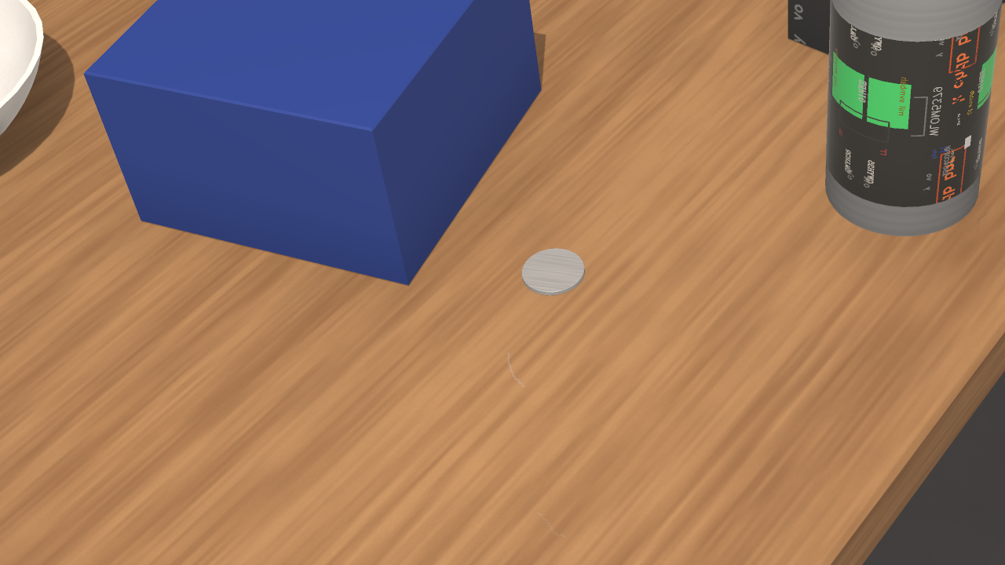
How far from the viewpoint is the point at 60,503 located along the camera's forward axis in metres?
0.533

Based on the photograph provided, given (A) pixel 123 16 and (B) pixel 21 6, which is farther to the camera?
(A) pixel 123 16

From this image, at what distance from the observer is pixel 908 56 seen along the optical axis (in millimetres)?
519

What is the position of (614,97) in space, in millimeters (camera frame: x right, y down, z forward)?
(49, -81, 660)

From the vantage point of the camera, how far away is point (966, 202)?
1.885 ft

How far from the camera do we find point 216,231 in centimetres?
62.0

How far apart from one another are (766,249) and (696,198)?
0.041 m

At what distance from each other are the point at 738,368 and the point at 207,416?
0.636 ft

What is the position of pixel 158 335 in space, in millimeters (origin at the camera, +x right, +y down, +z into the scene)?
(-134, 21, 588)

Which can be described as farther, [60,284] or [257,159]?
[60,284]

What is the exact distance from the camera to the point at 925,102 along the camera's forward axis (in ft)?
1.742

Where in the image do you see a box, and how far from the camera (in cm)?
(316, 120), 54.6 cm

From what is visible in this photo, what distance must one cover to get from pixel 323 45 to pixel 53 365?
16.2 centimetres

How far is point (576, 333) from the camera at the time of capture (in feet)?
1.841

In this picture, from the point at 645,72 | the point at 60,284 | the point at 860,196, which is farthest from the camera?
the point at 645,72

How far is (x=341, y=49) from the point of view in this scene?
0.574 metres

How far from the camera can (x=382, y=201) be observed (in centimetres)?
56.1

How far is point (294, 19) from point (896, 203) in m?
0.242
